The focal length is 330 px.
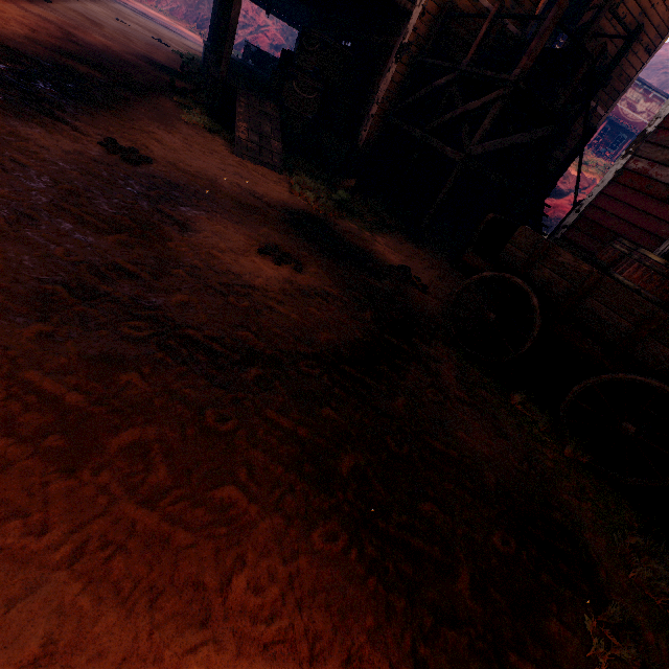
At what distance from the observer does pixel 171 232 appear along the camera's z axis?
12.2 feet

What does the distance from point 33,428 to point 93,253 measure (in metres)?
1.78

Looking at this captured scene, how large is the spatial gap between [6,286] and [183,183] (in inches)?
127

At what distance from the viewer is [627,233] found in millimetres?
5430

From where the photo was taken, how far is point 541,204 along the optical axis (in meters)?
8.34

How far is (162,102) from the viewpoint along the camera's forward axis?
7.83 metres

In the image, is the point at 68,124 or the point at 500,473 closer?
the point at 500,473

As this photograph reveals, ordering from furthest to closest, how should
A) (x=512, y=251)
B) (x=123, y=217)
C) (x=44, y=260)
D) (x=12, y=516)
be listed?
(x=512, y=251), (x=123, y=217), (x=44, y=260), (x=12, y=516)

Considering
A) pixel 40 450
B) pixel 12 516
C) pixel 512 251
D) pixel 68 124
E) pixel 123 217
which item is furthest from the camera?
pixel 68 124

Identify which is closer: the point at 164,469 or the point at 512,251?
the point at 164,469

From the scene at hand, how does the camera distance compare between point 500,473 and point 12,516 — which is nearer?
point 12,516

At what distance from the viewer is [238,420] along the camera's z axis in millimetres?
2258

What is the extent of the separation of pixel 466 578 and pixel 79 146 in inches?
241

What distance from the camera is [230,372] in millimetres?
2568

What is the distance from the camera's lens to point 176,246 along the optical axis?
3557 millimetres

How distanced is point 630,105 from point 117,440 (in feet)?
163

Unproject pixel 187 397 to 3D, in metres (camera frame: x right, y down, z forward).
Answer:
(-0.98, 0.42, 2.24)

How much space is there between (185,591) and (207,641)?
22 centimetres

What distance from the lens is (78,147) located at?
4.30 m

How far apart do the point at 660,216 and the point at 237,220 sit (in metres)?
6.33

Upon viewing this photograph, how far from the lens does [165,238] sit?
3.59 meters

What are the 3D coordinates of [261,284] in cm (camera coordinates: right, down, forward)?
(-80, -55, 369)

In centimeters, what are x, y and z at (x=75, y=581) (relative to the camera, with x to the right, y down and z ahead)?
(-105, 101, 136)
